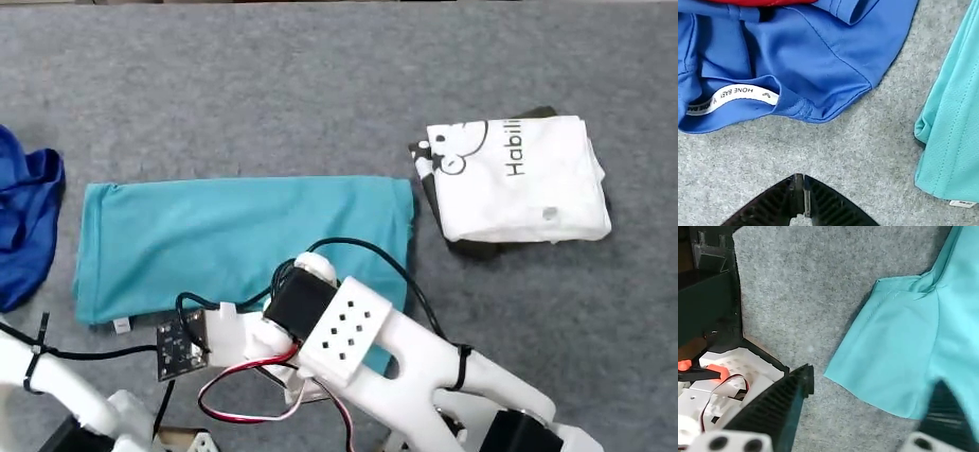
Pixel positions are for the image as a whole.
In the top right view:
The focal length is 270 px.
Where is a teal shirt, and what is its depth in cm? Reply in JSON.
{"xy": [968, 111], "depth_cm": 15.8}
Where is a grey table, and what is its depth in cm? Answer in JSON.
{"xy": [700, 171], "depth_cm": 21.5}
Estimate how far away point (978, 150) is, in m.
0.159
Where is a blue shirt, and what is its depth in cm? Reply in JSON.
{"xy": [784, 57], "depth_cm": 17.6}
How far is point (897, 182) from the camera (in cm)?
18.9
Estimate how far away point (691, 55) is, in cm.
16.1
